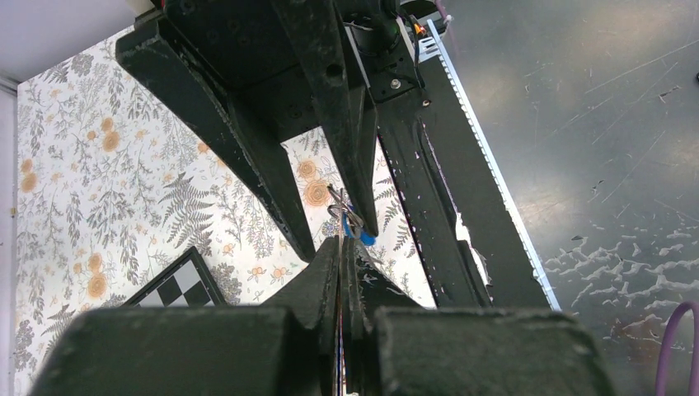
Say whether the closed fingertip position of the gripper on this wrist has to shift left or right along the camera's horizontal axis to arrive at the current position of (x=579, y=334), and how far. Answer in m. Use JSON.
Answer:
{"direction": "right", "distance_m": 0.023}

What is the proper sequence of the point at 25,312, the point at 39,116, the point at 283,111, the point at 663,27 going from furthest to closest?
1. the point at 39,116
2. the point at 25,312
3. the point at 663,27
4. the point at 283,111

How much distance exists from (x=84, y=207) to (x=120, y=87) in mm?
238

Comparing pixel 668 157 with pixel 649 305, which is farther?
pixel 668 157

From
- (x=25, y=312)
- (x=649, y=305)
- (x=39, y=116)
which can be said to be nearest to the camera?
(x=649, y=305)

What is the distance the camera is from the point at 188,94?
0.469 feet

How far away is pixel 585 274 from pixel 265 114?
0.399m

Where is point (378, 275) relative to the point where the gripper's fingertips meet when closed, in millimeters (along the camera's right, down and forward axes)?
(10, 2, -50)

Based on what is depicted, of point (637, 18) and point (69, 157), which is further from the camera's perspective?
point (69, 157)

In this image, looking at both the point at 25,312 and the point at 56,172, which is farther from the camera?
the point at 56,172

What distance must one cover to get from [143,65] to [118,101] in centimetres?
67.0

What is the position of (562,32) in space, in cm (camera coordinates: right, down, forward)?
(28.5, -22.8, 47.2)

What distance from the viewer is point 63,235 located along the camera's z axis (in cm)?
63.2

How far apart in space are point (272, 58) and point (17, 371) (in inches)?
29.92

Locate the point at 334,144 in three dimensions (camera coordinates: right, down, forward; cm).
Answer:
(-0.7, -2.5, 15.6)

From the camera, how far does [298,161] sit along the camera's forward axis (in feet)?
1.759

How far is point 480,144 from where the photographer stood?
0.467m

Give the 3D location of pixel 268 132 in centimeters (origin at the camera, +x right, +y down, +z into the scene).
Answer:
(-4.5, -3.8, 19.2)

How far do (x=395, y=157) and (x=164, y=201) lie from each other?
0.389 metres

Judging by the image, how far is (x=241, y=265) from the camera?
1.710ft

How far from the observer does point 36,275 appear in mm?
627

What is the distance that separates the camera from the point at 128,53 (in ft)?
0.419

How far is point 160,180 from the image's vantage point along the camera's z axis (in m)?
0.601

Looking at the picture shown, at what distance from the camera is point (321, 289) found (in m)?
0.089

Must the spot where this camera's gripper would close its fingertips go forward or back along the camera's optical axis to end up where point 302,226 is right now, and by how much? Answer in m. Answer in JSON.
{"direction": "forward", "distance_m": 0.035}

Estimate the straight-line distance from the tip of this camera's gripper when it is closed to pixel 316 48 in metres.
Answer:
0.079

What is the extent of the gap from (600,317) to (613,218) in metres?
0.113
